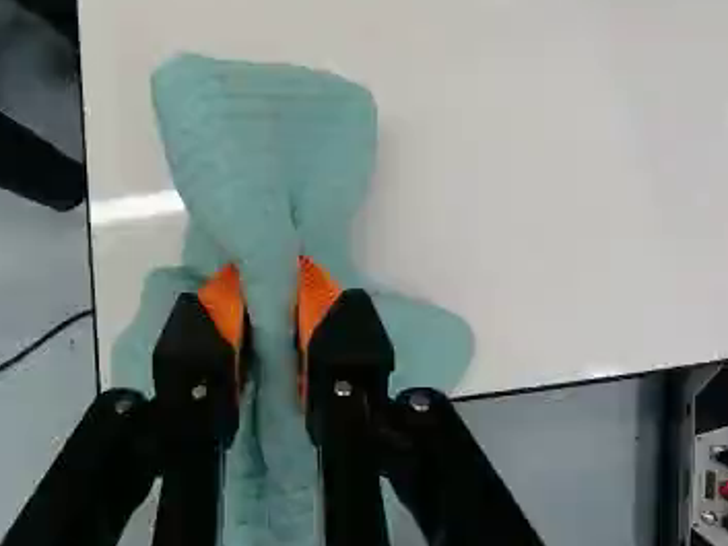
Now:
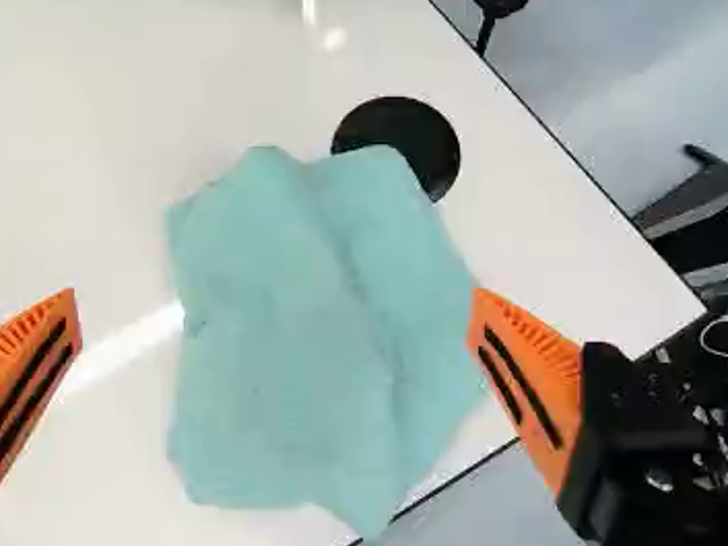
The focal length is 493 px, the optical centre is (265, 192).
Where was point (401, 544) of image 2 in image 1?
hidden
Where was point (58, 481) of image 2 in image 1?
[443, 172]
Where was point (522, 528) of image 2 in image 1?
[576, 483]
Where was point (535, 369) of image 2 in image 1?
moved
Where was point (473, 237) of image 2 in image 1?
out of view
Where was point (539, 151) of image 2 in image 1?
out of view
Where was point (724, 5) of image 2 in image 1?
out of view
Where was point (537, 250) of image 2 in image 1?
out of view
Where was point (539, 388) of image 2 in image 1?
moved
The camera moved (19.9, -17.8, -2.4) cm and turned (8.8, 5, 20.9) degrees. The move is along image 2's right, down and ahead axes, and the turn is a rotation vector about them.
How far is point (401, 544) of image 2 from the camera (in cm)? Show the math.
In image 1: hidden, so can't triangulate
Depth ≈ 91.6 cm
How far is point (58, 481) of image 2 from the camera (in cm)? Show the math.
In image 1: (443, 172)
Lens distortion: small
With the camera's turn undone = (443, 172) rotated by (-8.8, -5, -20.9) degrees = (391, 193)
Disparity in x = 391 - 58 = 333 px
Pixels from centre = 391 - 265 = 126 px
Depth = (focal length × move right - pixels from centre × move ahead) / disparity = (493 × 19.9 - 126 × (-2.4)) / 333 = (9810.7 - (-302.4)) / 333 = 10113.1 / 333 = 30.4 cm
